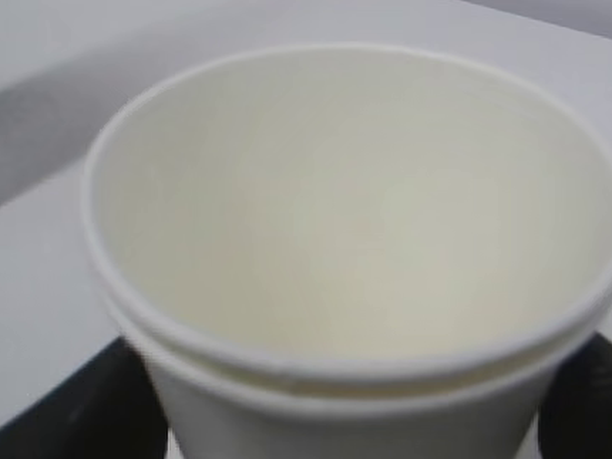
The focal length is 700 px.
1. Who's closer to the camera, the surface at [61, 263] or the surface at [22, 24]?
The surface at [61, 263].
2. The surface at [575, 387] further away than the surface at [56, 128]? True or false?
False.
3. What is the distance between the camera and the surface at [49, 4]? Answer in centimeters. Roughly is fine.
About 37 cm.
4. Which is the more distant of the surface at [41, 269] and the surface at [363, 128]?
The surface at [41, 269].
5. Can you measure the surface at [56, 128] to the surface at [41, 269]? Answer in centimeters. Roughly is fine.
About 8 cm.
